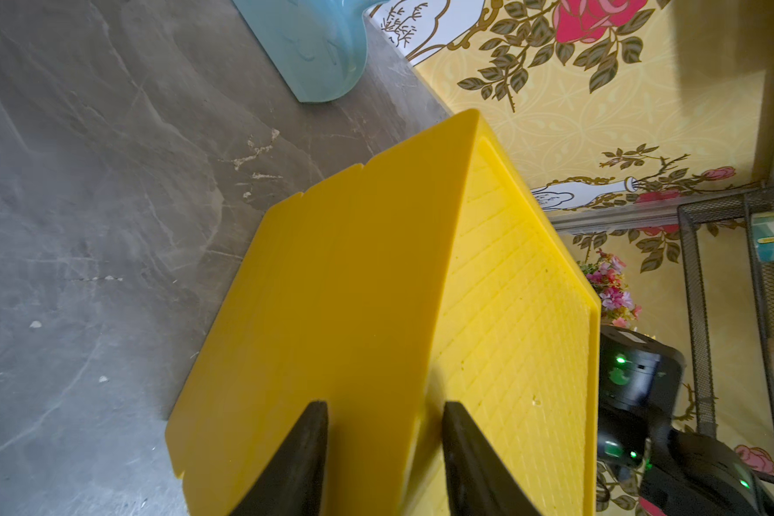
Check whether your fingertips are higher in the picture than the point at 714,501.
Yes.
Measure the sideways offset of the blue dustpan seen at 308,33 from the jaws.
About 7.7 centimetres left.
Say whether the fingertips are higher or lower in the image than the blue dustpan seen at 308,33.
In the image, the fingertips appear lower than the blue dustpan seen at 308,33.
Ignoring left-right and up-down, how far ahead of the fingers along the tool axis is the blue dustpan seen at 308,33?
About 32.7 centimetres, forward only.
